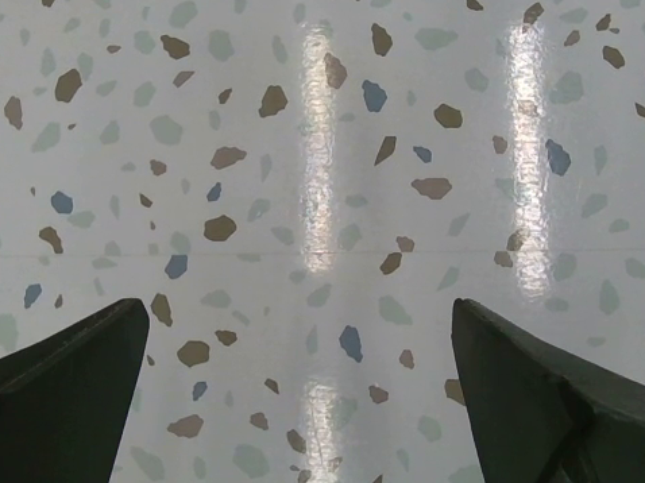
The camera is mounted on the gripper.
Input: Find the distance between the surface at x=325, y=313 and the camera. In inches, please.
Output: approximately 11.3 in
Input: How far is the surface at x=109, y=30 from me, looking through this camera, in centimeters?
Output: approximately 31.1 cm
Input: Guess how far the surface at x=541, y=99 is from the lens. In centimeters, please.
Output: approximately 27.5 cm
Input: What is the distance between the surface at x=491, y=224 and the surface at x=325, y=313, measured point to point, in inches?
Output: approximately 3.9 in
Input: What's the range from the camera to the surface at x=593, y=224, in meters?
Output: approximately 0.270 m
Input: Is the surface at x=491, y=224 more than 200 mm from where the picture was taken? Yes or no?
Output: yes
